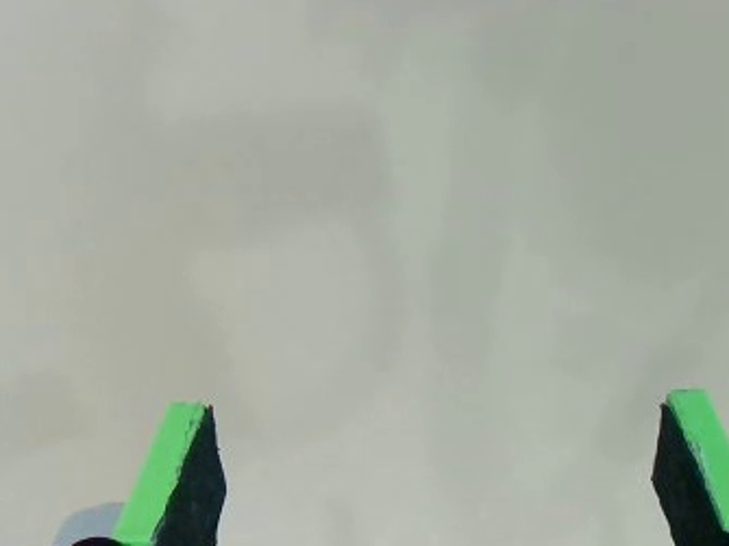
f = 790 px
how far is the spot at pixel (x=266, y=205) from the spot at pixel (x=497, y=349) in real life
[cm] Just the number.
9.5
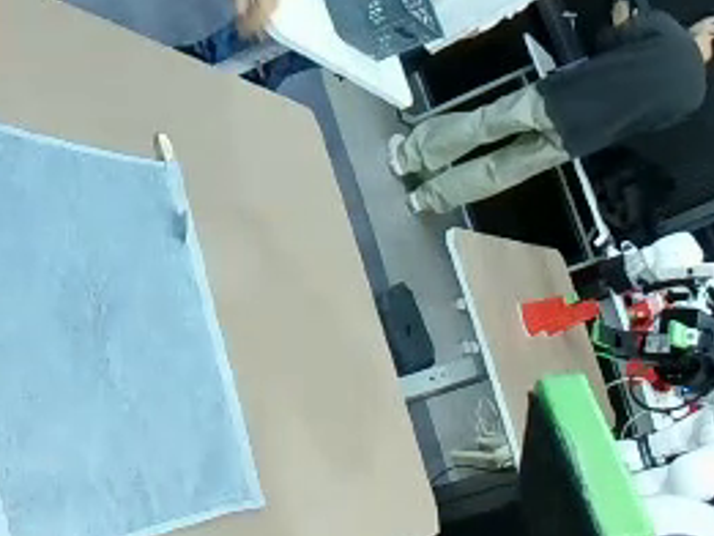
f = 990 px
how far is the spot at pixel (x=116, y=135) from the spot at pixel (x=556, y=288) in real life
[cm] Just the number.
206.8
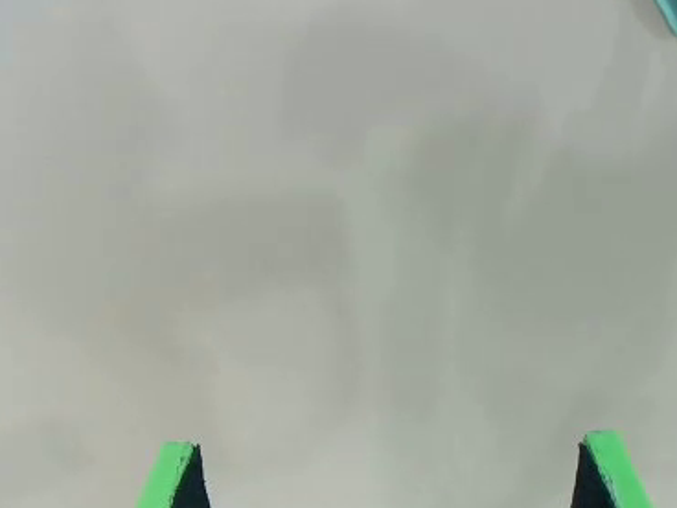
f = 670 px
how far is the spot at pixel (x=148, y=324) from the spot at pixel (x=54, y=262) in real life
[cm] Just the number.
4.3
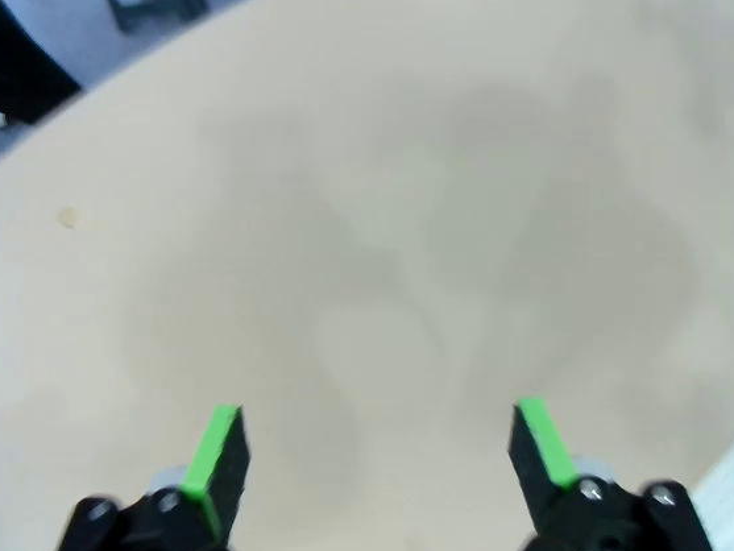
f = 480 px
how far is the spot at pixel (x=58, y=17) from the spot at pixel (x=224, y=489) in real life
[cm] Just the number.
181.4
